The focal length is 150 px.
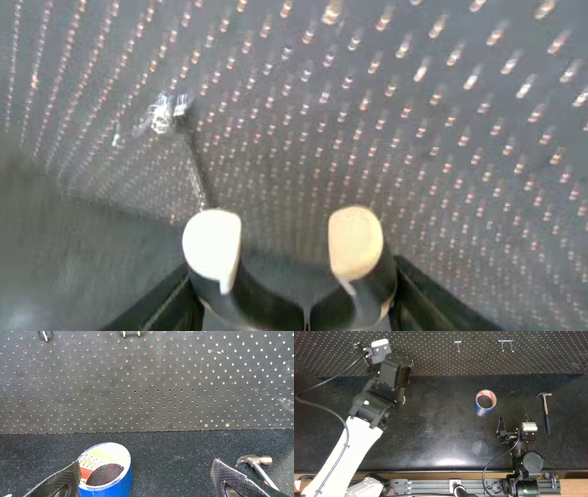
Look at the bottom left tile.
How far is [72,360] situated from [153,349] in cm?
17.0

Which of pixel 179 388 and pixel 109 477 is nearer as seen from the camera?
pixel 109 477

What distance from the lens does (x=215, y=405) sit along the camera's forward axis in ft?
1.126

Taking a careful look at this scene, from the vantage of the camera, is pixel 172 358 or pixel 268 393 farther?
pixel 268 393

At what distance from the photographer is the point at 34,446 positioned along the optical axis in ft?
1.126

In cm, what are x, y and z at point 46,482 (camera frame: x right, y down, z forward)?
(-4.5, 3.0, 6.8)

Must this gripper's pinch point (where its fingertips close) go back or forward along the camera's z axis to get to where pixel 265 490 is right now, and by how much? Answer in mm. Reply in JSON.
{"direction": "back", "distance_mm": 38}

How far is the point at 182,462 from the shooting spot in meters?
0.287

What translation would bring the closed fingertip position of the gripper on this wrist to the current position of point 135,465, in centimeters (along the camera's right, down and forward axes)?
(-2.0, 6.4, 18.8)

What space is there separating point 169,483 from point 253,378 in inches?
10.85

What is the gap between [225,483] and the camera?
81 millimetres

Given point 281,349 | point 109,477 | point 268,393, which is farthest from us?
point 268,393

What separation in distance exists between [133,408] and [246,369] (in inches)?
9.95

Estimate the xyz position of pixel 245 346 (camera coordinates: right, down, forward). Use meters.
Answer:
(0.193, -0.134, 0.292)

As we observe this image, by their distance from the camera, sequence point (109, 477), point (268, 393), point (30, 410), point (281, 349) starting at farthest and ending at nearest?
point (30, 410) > point (268, 393) > point (281, 349) > point (109, 477)

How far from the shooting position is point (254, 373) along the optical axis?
31.2 cm

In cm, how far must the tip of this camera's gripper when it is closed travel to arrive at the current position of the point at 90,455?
19.0

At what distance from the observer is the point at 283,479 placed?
25.0 cm

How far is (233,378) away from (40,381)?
422 millimetres

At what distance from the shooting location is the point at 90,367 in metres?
0.316

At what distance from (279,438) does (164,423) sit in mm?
257

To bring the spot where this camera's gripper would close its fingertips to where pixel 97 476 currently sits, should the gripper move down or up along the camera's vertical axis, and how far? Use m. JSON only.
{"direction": "down", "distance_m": 0.078}

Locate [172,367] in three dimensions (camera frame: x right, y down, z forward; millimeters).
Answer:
(54, -100, 311)

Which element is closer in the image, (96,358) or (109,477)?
(109,477)

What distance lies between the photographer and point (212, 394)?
33.3 centimetres

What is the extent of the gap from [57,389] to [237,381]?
394mm

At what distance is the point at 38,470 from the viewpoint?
285 millimetres
